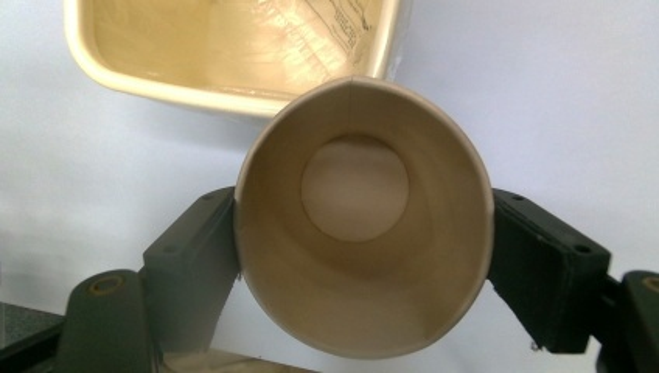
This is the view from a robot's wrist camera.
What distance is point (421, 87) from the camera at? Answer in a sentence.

It's about 11.4 in away.

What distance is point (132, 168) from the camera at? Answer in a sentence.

It's about 12.6 in away.

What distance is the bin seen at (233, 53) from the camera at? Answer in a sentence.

It's about 11.6 in away.

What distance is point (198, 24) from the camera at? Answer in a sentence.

It's about 10.7 in away.

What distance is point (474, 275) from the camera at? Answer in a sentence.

It's about 3.5 in away.

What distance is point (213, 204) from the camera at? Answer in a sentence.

It's about 3.4 in away.

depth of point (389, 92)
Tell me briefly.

Somewhere near 3.3 in.

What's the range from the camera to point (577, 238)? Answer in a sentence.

That's 2.8 in.

